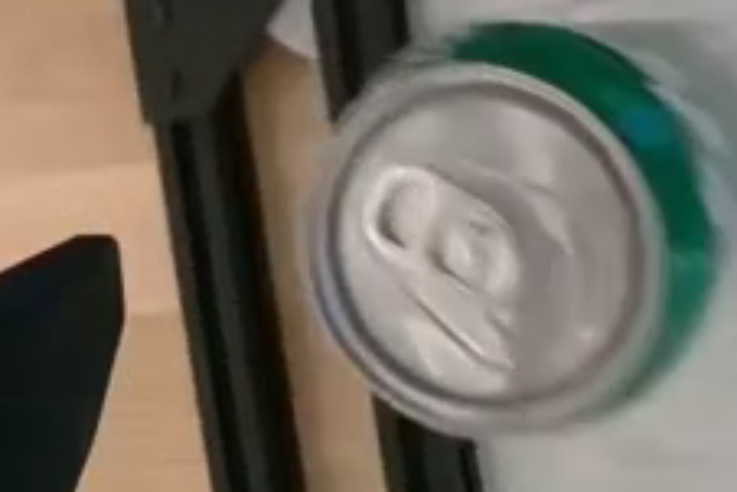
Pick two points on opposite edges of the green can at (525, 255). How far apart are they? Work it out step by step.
True size ≈ 6.1 cm
Endpoints: (519, 430), (534, 20)
Apparent size = sqrt((534 - 519)^2 + (430 - 20)^2) = 410 px
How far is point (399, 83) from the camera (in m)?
0.15
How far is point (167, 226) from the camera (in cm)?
29.2
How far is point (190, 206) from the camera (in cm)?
28.7
